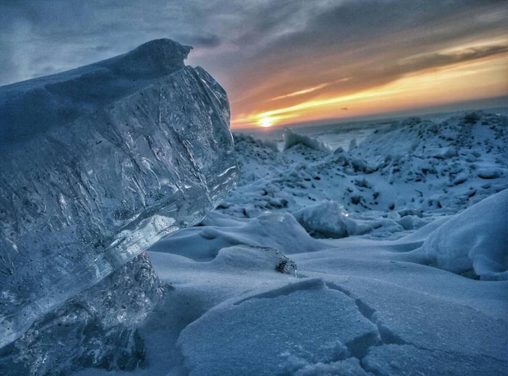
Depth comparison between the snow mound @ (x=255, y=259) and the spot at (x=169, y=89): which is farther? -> snow mound @ (x=255, y=259)
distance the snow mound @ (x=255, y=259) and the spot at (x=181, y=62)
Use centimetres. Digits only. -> 108
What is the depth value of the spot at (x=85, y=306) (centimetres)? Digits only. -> 181
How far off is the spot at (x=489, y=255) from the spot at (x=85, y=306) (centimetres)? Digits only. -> 202
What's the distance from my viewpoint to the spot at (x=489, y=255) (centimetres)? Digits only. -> 218
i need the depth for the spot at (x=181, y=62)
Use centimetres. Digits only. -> 191
